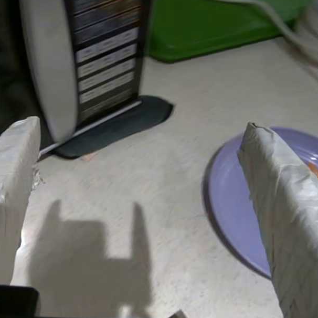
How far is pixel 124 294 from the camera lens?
34.4cm

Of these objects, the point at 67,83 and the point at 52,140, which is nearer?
the point at 67,83

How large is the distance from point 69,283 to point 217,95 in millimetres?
318

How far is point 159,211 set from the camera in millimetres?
394

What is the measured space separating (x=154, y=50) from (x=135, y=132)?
149 mm

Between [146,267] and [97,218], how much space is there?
74mm

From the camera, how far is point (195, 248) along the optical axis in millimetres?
380

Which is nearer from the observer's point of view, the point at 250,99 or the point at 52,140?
the point at 52,140

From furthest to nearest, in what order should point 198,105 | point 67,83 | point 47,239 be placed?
point 198,105
point 47,239
point 67,83

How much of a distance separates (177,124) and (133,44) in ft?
0.50

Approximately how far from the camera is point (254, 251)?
37.8 cm

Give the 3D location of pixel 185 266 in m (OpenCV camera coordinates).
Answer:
(0.026, 0.113, 0.368)

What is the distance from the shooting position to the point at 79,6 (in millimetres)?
253

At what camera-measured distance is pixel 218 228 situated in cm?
39.6

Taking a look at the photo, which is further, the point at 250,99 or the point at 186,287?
the point at 250,99

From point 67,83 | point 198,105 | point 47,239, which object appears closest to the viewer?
point 67,83

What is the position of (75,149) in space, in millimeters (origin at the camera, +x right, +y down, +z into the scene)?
(-101, -11, 398)

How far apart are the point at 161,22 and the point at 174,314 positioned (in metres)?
0.41

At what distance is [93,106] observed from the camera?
0.37 meters

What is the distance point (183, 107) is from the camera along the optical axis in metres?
0.47

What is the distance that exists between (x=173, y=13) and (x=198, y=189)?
29.6cm

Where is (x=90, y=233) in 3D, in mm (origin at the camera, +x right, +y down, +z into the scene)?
(-77, 82, 368)

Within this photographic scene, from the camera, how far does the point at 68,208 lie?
0.38 m
